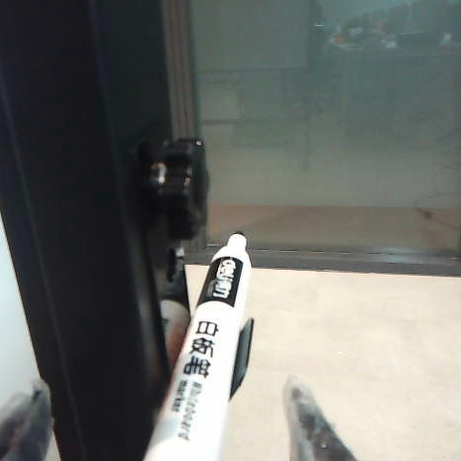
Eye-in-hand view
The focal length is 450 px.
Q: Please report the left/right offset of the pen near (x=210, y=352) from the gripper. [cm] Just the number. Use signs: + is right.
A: 0.8
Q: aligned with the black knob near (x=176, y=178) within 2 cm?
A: no
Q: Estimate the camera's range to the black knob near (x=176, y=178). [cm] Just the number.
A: 9.9
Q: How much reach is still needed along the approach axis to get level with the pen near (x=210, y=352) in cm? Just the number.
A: 2.2
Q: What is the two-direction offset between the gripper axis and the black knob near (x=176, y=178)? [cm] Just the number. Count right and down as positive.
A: [0.1, -3.8]
